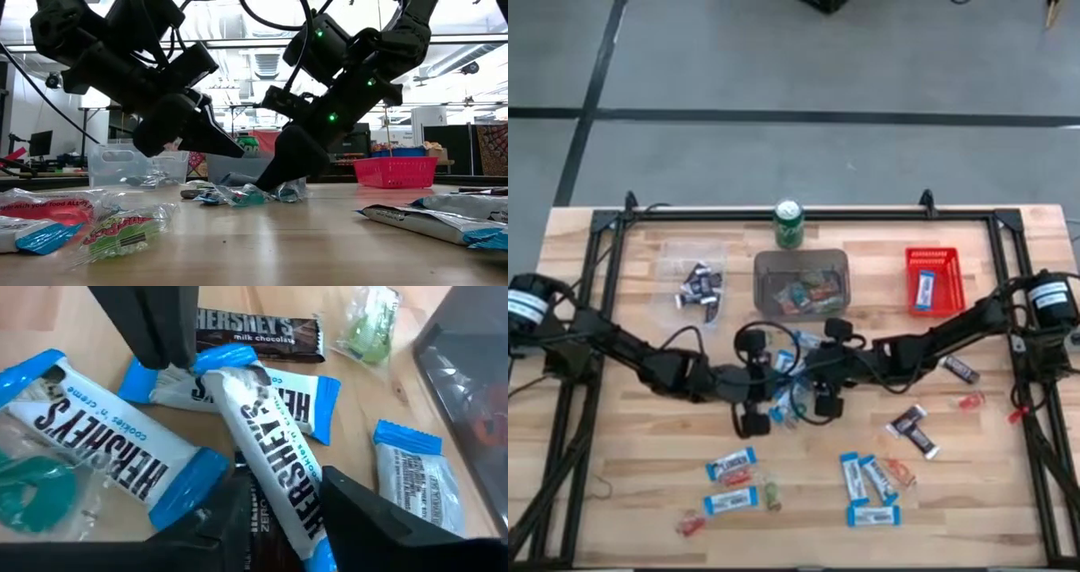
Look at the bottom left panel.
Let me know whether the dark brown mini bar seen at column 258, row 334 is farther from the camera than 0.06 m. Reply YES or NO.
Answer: YES
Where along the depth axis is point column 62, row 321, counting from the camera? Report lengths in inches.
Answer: The camera is 5.4 in from point column 62, row 321.
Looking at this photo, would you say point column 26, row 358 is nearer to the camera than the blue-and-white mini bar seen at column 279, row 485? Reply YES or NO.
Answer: NO
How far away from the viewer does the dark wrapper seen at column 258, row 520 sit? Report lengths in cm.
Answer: The depth is 10.1 cm.
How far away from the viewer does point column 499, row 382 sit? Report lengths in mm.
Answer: It's about 121 mm away.
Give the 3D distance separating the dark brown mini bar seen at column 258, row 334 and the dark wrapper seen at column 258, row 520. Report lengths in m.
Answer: My estimate is 0.089 m.
